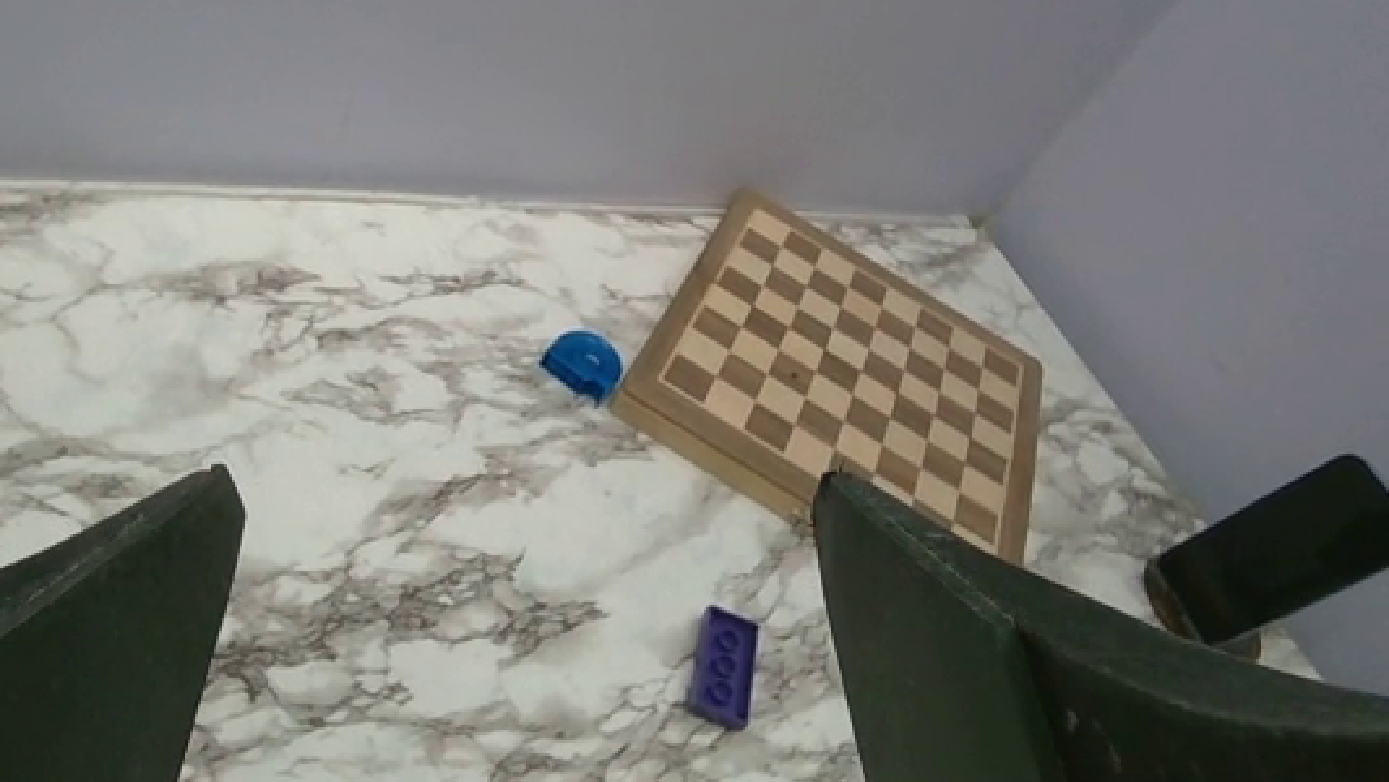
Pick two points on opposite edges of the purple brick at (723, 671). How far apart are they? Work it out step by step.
Real size: about 6.3 cm
Edges: (715, 721), (734, 613)
Size in pixels = sqrt((734 - 715)^2 + (721 - 613)^2) = 110 px
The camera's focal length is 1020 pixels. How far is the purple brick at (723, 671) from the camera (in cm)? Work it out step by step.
Depth = focal length * real size / size in pixels = 1020 * 6.3 / 110 = 58.4 cm
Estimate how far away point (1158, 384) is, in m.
0.89
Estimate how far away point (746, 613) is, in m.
0.60
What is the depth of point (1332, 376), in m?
0.77
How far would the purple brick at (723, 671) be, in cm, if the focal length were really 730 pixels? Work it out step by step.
Depth = focal length * real size / size in pixels = 730 * 6.3 / 110 = 41.8 cm
